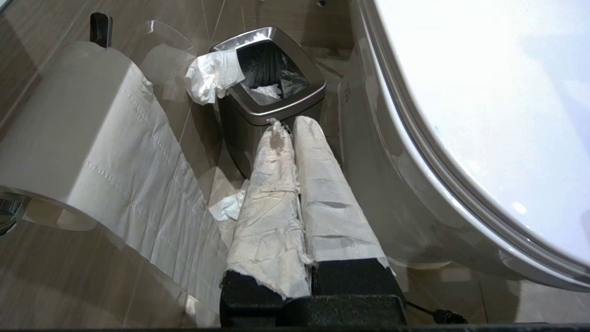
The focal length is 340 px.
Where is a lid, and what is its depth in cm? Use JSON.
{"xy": [277, 65], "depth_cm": 78.2}
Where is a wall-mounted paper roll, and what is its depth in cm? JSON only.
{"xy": [88, 156], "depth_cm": 18.9}
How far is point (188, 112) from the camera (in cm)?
66.2
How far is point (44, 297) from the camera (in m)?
0.303
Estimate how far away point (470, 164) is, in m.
0.363
